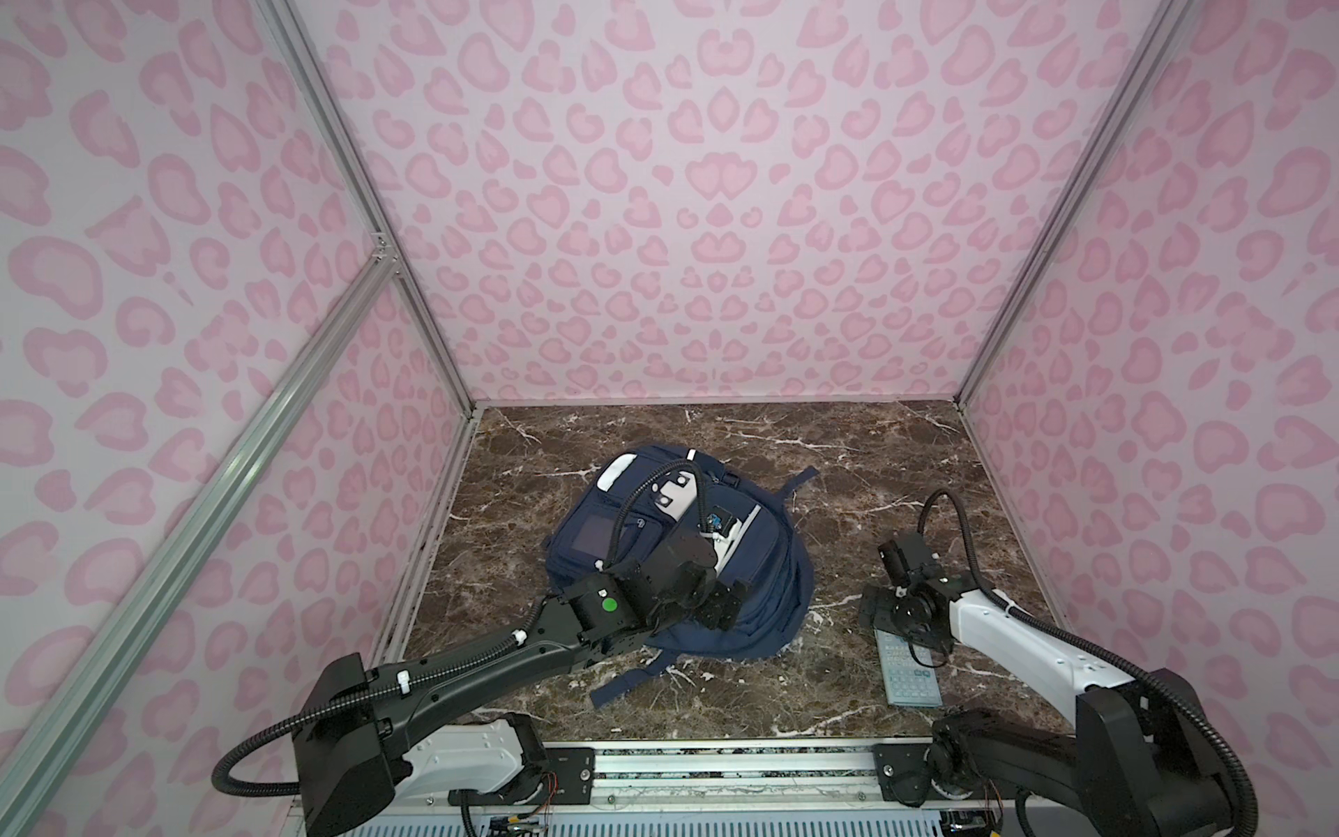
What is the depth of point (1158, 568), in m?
0.78
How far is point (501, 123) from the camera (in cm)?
82.5
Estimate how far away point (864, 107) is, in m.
0.81
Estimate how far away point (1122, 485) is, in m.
0.84
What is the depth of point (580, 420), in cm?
120.4
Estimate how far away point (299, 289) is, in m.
0.76
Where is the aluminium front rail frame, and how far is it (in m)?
(672, 782), 0.749 m
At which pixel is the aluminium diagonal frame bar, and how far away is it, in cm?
(281, 386), 71.0 cm
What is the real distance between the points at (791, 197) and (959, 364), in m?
0.57
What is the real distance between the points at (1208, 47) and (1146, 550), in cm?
68.8
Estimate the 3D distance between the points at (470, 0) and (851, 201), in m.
0.65
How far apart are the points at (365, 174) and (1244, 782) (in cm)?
125.3
